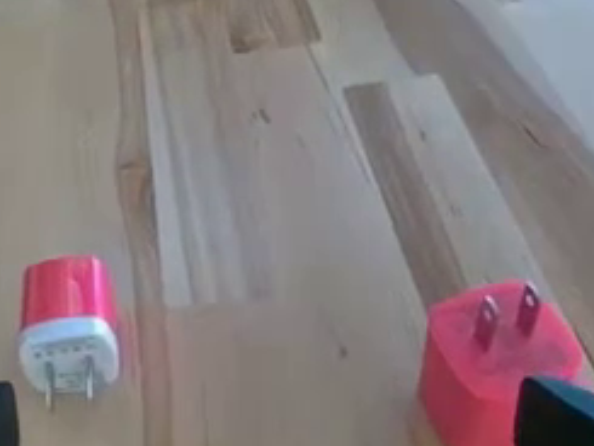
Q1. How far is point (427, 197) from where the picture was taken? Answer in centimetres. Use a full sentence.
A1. In camera coordinates, point (427, 197) has a depth of 31.2 cm.

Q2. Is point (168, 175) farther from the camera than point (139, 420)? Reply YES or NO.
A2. YES.

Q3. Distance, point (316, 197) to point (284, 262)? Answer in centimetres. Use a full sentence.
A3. The direct distance between point (316, 197) and point (284, 262) works out to 3.6 cm.

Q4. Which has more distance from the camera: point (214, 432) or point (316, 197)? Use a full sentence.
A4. Checking point (316, 197) against point (214, 432), the farther from the camera turns out to be point (316, 197).

